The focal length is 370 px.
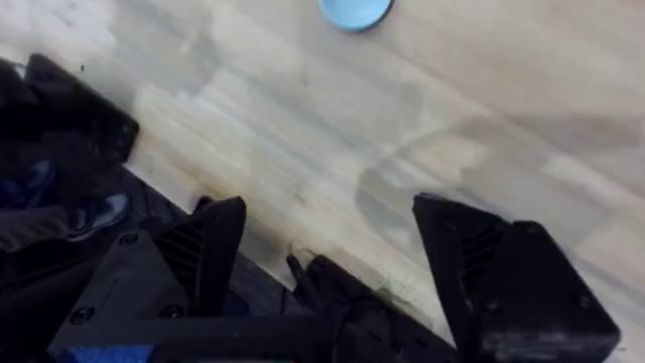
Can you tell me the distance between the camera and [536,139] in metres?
0.364

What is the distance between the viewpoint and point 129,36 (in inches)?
19.04

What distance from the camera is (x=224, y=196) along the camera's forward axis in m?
0.481

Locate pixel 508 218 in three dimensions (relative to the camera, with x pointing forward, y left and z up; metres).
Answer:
(0.385, -0.190, -0.044)

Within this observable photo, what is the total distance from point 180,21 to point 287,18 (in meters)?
0.144

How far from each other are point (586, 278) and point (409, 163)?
0.688 feet

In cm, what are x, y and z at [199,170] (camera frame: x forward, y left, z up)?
(48.6, 16.9, 0.7)

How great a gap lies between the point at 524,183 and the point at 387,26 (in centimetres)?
21.4

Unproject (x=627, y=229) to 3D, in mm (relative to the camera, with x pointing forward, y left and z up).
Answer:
(354, -289, -51)

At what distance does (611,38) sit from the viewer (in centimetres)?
33.3

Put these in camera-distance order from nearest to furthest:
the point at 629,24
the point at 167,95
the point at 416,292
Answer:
the point at 629,24, the point at 416,292, the point at 167,95

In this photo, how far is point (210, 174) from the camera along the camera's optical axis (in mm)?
482

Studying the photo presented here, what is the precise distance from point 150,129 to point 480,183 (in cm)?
41.9

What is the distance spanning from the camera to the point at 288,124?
438 mm

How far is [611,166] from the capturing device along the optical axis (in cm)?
34.9

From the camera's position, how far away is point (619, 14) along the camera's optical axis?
32.8 centimetres

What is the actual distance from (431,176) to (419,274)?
0.114m

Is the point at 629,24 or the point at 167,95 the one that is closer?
the point at 629,24

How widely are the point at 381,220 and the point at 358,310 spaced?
0.105 metres

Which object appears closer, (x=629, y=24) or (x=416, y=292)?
(x=629, y=24)

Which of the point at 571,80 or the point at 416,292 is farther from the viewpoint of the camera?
the point at 416,292

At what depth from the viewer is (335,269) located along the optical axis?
439 mm

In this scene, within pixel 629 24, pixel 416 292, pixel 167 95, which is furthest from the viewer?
pixel 167 95
